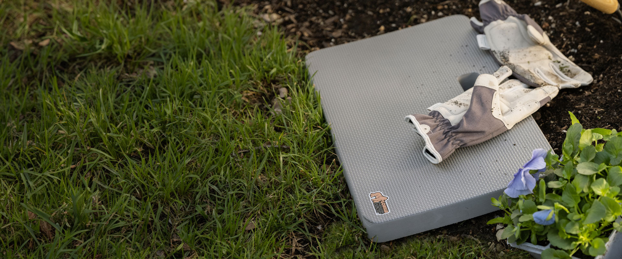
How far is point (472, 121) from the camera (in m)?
1.049
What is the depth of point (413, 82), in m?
1.086
